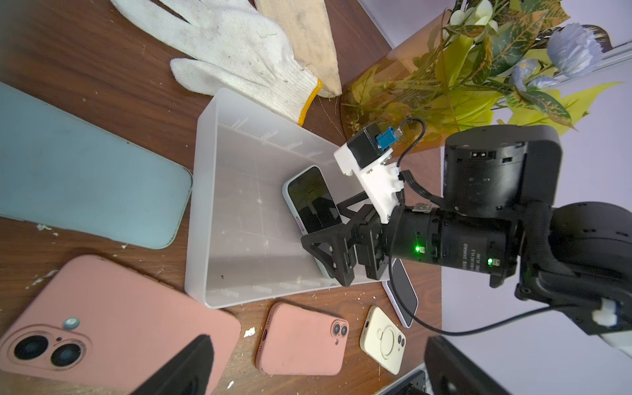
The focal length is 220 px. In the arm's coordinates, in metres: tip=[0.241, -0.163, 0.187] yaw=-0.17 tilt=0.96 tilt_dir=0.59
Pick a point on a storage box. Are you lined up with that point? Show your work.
Storage box: at (249, 262)
Going straight down, the gripper lands at: (197, 286)
Gap right in the image ≈ 0.062 m
Gap up in the image ≈ 0.014 m
Image right, in the arm's axes = (cos(yaw), sin(yaw)) = (cos(-0.17), sin(-0.17)) = (0.986, -0.169)
Image up, in the arm's axes = (-sin(yaw), cos(yaw)) = (0.169, 0.986)
Move = gap right * image right + gap up * image up = 0.062 * (0.986, -0.169) + 0.014 * (0.169, 0.986) = (0.063, 0.003) m
New position = tip + move = (0.241, -0.163) + (0.063, 0.003) = (0.304, -0.160) m
Length of the move = sqrt(0.063^2 + 0.003^2) = 0.063 m
Lined up (within 0.02 m)? 0.063 >= 0.02, so no
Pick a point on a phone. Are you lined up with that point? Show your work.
Phone: at (303, 336)
Going straight down, the gripper lands at: (197, 286)
Gap right in the image ≈ 0.141 m
Gap up in the image ≈ -0.081 m
Image right, in the arm's axes = (cos(yaw), sin(yaw)) = (cos(-0.17), sin(-0.17)) = (0.986, -0.169)
Image up, in the arm's axes = (-sin(yaw), cos(yaw)) = (0.169, 0.986)
Move = gap right * image right + gap up * image up = 0.141 * (0.986, -0.169) + (-0.081) * (0.169, 0.986) = (0.125, -0.104) m
New position = tip + move = (0.241, -0.163) + (0.125, -0.104) = (0.366, -0.267) m
Length of the move = sqrt(0.125^2 + (-0.104)^2) = 0.163 m
Lined up (within 0.02 m)? 0.163 >= 0.02, so no
